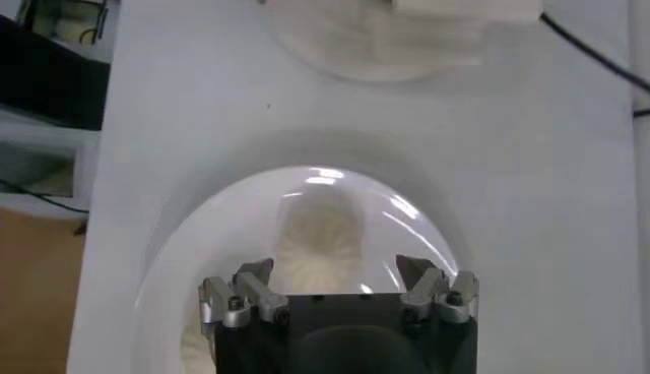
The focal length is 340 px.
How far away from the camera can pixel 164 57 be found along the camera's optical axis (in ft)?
1.134

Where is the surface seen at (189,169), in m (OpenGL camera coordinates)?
(-0.140, 0.024, -0.337)

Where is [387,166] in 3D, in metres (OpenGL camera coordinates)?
(0.065, 0.029, -0.363)

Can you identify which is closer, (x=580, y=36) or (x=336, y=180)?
(x=336, y=180)

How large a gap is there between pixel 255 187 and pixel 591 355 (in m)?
0.408

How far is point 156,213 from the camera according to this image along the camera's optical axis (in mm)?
328

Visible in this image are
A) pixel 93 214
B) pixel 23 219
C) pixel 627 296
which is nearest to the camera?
pixel 93 214

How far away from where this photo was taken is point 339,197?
33.1 centimetres

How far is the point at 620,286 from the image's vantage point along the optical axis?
37.9 cm

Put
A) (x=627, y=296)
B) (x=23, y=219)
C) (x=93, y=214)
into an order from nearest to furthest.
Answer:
(x=93, y=214) < (x=627, y=296) < (x=23, y=219)

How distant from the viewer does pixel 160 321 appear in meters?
0.301

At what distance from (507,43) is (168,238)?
0.440 metres

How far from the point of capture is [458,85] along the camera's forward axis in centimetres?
38.4

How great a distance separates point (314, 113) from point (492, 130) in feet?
0.674

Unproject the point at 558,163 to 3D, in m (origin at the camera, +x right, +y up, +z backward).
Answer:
(0.270, 0.035, -0.388)

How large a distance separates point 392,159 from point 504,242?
0.510ft

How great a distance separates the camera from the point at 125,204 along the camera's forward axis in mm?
326

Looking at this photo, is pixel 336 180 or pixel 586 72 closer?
pixel 336 180

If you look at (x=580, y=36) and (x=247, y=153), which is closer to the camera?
(x=247, y=153)

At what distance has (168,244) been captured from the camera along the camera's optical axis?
0.300 meters

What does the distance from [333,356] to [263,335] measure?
3.3 centimetres

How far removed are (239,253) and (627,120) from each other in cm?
48.0

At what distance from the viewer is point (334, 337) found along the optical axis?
0.135 meters
